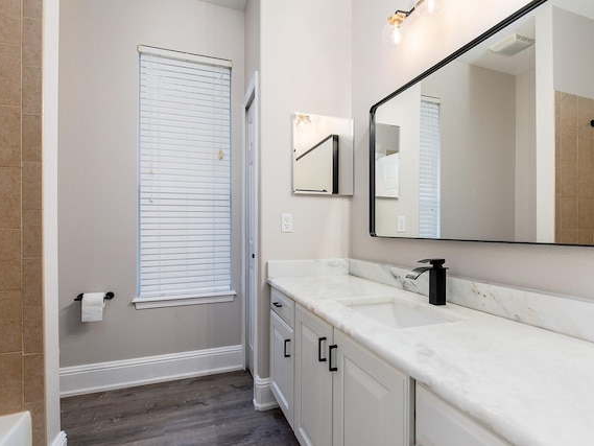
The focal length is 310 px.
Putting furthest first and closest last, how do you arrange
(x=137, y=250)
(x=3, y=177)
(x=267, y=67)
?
(x=137, y=250)
(x=267, y=67)
(x=3, y=177)

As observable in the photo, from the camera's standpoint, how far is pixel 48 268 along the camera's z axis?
1405 mm

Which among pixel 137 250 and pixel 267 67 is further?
pixel 137 250

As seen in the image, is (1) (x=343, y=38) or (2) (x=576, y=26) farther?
(1) (x=343, y=38)

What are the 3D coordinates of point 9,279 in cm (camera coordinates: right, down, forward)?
(-114, 23, 128)

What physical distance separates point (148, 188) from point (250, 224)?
823 millimetres

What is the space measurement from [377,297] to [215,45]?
2.40 meters

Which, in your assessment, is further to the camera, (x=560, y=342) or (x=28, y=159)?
(x=28, y=159)

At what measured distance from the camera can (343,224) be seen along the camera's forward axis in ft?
7.23

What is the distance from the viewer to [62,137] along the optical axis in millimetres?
2252

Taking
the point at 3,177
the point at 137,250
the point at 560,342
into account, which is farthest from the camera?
the point at 137,250

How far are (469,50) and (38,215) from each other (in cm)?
191

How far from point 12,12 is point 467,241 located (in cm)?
206

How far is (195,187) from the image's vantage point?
8.36 ft

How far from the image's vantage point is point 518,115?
1.04 metres

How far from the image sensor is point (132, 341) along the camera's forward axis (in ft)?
7.81

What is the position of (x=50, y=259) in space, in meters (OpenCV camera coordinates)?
(-1.11, 0.17, 1.44)

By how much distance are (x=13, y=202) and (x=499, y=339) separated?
1822mm

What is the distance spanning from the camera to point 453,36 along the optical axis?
1.33 metres

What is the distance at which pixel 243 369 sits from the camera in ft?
8.51

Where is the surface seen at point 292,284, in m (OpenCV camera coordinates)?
(-0.02, 0.35, 1.75)

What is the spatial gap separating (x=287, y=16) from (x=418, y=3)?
938 mm

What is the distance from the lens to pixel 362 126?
6.77 feet
